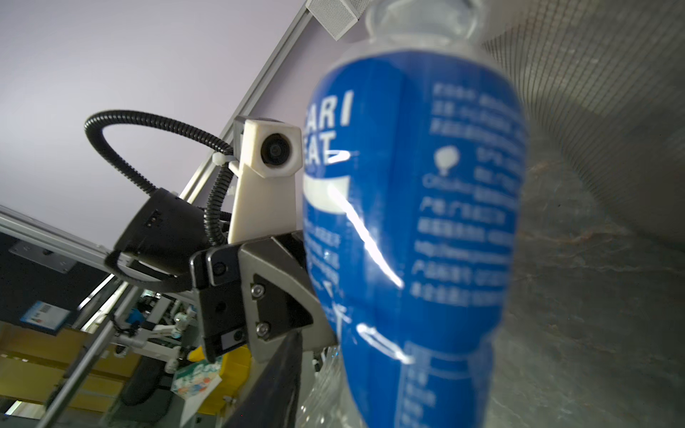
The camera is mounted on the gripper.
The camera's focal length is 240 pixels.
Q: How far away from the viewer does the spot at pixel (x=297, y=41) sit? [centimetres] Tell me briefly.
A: Looks like 59.6 cm.
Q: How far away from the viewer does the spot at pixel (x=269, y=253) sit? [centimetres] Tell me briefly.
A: Looks like 13.9 cm.
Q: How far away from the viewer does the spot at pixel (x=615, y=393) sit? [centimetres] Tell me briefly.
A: Looks like 19.2 cm.
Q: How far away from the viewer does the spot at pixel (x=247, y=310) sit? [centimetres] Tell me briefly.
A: Looks like 14.6 cm.
